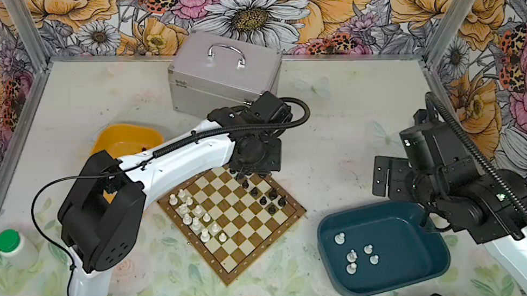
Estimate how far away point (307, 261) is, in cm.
85.7
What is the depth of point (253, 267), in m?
0.850
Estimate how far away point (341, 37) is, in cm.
124.8
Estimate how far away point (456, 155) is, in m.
0.524
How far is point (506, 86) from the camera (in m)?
0.973
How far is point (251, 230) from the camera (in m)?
0.887
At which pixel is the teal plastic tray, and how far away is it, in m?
(365, 252), 0.864 m
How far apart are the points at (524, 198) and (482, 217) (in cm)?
5.2
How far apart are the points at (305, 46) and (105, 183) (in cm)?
87.2
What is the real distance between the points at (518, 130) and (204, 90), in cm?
72.7
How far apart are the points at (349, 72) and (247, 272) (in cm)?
66.8
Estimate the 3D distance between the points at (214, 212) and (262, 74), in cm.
34.2
